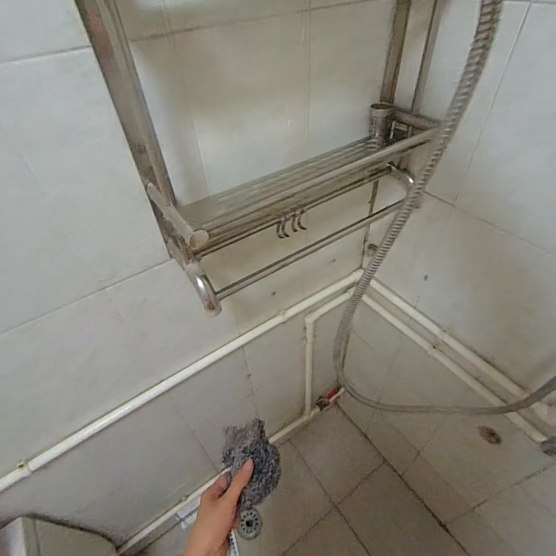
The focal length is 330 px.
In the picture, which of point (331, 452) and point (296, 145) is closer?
point (296, 145)

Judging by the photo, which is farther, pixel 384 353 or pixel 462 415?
pixel 384 353

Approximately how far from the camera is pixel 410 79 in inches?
22.50

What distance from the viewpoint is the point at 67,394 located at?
59.3cm

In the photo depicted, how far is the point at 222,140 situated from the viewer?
486 millimetres

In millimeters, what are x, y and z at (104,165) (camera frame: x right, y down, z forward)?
(-223, -144, 425)

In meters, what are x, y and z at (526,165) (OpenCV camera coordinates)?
(0.375, -0.170, 0.498)

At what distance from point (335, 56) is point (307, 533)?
1.530 m

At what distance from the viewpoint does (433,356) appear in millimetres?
830

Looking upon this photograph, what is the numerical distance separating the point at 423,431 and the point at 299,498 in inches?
24.54

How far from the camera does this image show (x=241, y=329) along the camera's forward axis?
2.531ft

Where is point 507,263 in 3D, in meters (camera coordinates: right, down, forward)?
(0.412, -0.027, 0.592)

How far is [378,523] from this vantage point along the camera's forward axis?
4.117ft

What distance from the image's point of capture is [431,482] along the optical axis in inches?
47.51

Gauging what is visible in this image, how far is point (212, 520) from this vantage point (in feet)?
1.429

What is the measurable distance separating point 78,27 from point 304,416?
129.0cm

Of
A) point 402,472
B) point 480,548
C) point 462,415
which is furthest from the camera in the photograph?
point 402,472

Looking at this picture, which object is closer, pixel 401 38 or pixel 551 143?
pixel 551 143

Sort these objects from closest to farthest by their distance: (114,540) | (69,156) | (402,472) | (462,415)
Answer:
(69,156) < (462,415) < (114,540) < (402,472)

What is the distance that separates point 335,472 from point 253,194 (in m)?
1.287

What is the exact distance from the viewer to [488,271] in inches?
24.76

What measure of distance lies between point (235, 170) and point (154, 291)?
0.803 feet

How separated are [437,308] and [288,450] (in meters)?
0.979
